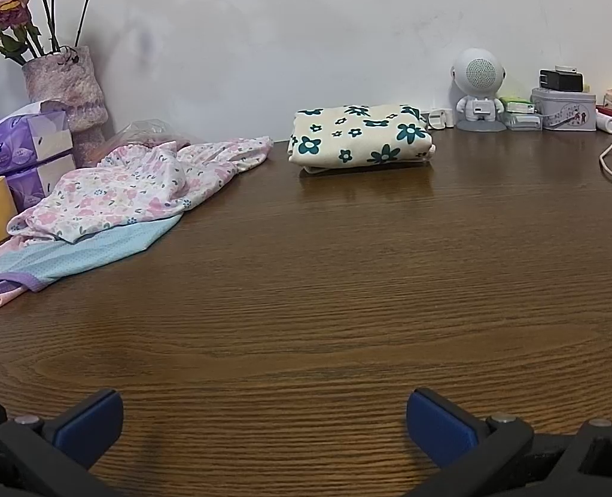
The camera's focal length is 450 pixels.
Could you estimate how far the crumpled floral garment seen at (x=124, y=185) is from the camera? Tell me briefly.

Estimated at 464 mm.

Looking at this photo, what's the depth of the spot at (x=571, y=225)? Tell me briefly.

About 311 mm from the camera.

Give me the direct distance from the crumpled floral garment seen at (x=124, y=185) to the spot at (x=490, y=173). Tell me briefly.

Best guess: 396 mm.

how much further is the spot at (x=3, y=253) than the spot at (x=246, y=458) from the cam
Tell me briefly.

Estimated 227 mm.

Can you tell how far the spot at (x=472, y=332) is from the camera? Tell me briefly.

213 mm.

